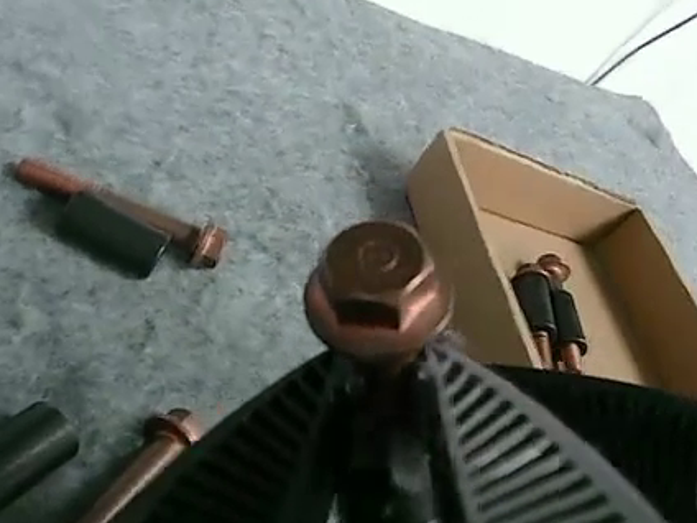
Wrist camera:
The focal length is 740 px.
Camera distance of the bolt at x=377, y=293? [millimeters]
107 millimeters.

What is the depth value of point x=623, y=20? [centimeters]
66.3 centimeters.

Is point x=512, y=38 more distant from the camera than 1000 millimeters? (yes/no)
No.

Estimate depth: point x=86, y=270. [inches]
9.8 inches.

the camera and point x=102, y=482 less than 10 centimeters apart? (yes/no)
No.

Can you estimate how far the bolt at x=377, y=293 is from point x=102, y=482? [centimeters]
13.1 centimeters.

